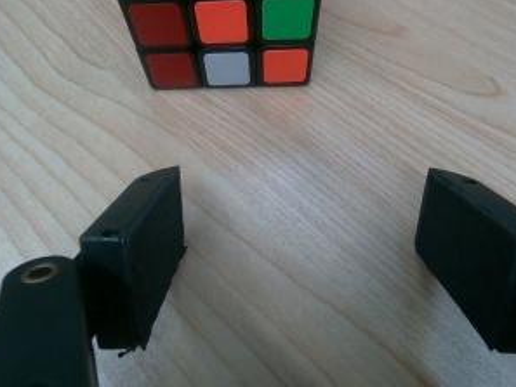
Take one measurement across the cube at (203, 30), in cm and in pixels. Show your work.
Physical size ≈ 4.8 cm
Endpoints: (131, 30), (315, 30)
Size in the image = 315 − 131 = 184 px
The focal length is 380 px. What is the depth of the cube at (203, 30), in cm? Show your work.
Distance from the camera = focal length × physical size ÷ size in the image = 380 × 4.8 ÷ 184 = 9.9 cm
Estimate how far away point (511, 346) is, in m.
0.065
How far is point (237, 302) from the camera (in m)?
0.097
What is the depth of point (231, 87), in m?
0.133
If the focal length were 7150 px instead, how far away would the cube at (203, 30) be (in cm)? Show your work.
Distance from the camera = focal length × physical size ÷ size in the image = 7150 × 4.8 ÷ 184 = 186.5 cm
